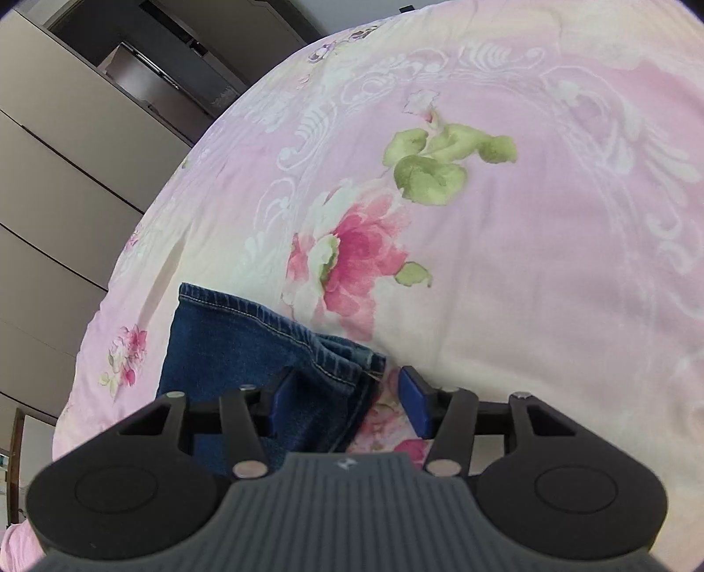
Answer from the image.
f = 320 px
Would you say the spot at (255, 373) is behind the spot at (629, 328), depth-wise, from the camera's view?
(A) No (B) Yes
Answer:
(B) Yes
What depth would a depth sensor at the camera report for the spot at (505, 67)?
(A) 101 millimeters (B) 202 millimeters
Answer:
(B) 202 millimeters
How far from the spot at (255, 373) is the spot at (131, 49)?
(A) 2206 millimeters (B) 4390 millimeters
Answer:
(B) 4390 millimeters
